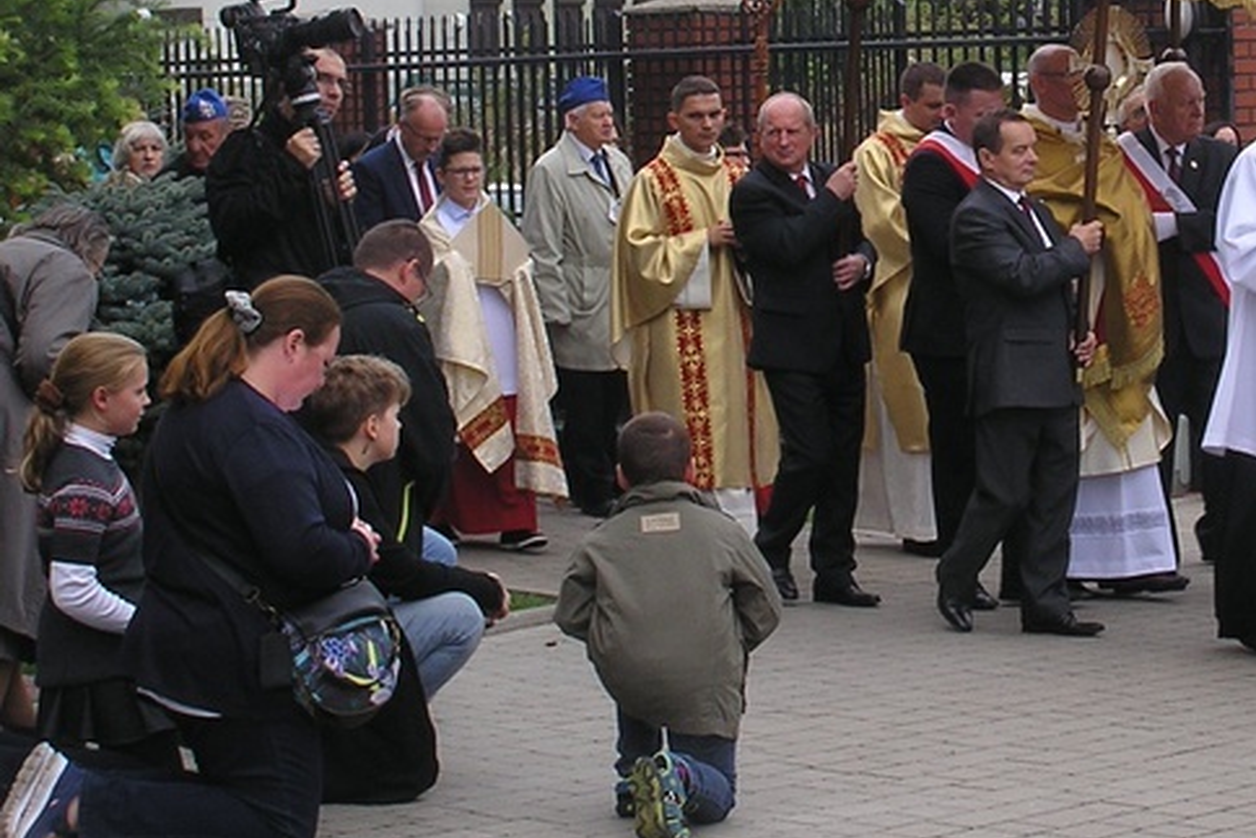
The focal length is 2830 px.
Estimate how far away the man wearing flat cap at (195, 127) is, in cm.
1228.9
